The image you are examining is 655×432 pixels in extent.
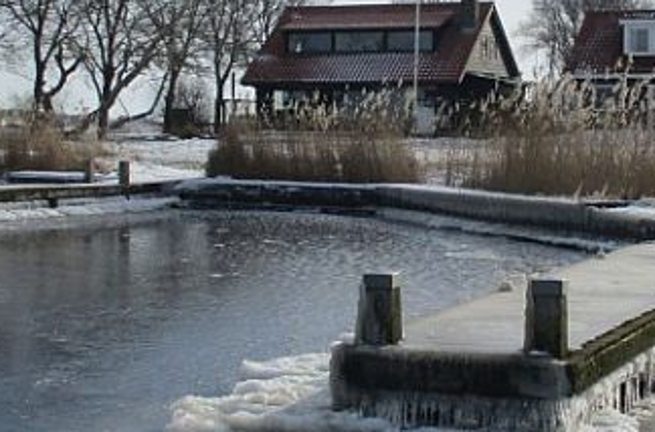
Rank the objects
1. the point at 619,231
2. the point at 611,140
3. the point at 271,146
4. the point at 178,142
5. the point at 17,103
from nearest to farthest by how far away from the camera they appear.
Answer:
1. the point at 619,231
2. the point at 611,140
3. the point at 271,146
4. the point at 17,103
5. the point at 178,142

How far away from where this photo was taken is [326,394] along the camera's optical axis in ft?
22.9

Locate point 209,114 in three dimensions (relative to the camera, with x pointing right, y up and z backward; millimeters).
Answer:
(-5311, 4607, -60448)

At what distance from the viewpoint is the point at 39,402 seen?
7.65 metres

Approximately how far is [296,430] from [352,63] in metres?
41.3

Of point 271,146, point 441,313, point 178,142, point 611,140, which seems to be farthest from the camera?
point 178,142

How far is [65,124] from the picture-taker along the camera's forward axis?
3423 centimetres

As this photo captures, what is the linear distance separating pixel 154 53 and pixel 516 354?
46830 millimetres

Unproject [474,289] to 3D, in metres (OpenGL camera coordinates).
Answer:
(1.35, -0.68, -12.29)

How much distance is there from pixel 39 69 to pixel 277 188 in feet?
96.1

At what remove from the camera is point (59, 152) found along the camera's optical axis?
27325 mm

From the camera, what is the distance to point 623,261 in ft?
37.2

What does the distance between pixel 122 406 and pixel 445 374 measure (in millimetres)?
2033

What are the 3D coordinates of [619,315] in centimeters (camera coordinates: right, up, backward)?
(173, -59, -789)

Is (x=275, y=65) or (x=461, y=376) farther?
(x=275, y=65)

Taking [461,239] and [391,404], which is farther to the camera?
[461,239]

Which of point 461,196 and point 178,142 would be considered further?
point 178,142

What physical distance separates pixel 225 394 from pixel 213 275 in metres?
5.99

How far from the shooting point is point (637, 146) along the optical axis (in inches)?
764

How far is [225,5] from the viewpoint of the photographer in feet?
210

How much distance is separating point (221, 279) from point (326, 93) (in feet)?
110

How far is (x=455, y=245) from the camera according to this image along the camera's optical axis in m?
17.1

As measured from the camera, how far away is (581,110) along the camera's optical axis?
19796 mm
